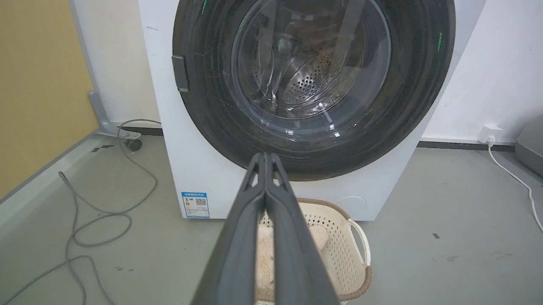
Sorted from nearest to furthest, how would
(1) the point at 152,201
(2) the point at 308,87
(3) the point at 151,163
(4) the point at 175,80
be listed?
(4) the point at 175,80
(2) the point at 308,87
(1) the point at 152,201
(3) the point at 151,163

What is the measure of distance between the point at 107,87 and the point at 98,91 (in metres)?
0.043

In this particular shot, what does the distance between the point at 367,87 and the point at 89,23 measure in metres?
1.077

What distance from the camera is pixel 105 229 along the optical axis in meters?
0.621

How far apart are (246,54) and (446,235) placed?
85.6cm

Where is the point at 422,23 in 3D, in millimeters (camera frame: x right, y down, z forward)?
(257, -209, 337)

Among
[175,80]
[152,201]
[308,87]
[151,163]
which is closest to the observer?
[175,80]

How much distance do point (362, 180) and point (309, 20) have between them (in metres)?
0.421

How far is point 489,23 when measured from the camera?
0.799 metres

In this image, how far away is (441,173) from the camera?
0.960 metres

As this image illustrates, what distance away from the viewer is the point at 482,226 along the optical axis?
713 mm

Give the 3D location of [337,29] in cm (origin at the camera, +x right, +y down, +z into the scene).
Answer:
(13.0, -23.0, 40.0)

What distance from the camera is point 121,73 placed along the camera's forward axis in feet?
2.994

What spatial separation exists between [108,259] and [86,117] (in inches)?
25.75

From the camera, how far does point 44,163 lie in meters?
0.703

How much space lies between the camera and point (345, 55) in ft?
1.436

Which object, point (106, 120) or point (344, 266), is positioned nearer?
point (344, 266)

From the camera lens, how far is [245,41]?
0.394 meters

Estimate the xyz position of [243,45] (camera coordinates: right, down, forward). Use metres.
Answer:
(-0.052, -0.195, 0.399)

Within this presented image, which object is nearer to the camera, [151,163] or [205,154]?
[205,154]

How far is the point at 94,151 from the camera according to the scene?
94.6 centimetres

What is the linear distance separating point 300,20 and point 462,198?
3.198ft
